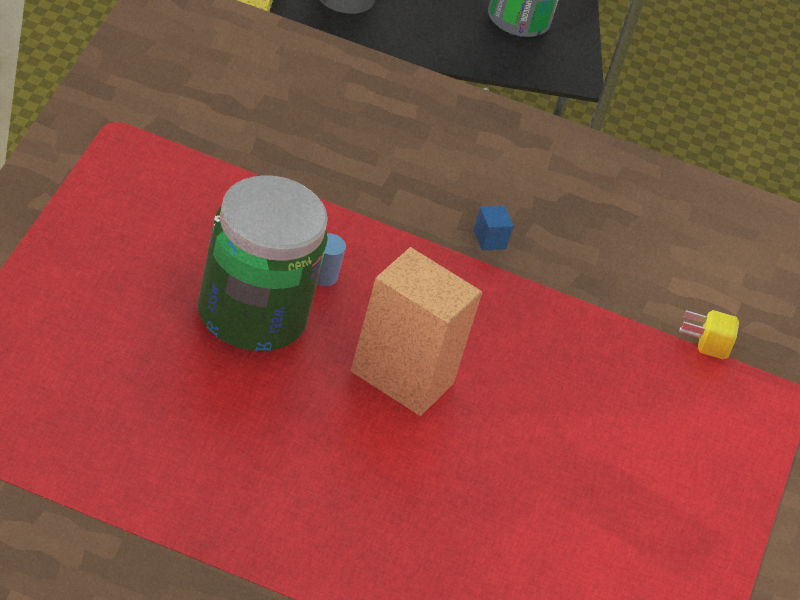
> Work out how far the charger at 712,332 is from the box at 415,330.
0.8 ft
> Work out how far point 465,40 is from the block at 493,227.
3.6 ft
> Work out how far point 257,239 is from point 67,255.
0.6 ft
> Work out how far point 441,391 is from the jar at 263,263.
0.5 ft
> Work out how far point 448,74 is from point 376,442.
4.0 ft
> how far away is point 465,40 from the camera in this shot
9.8 ft
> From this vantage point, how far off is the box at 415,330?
5.7 ft
